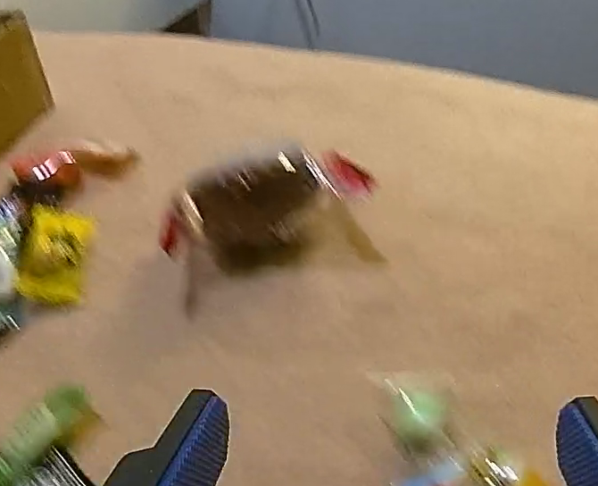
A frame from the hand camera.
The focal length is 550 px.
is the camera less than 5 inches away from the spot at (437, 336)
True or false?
false
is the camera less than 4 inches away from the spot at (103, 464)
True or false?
false
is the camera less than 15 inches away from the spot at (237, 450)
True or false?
true
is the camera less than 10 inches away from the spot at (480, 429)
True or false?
true
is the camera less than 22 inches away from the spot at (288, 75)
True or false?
true
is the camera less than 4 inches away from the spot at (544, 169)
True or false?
false
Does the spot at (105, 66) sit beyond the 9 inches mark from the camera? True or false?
true
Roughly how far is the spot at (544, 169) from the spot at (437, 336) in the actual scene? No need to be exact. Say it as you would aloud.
four inches
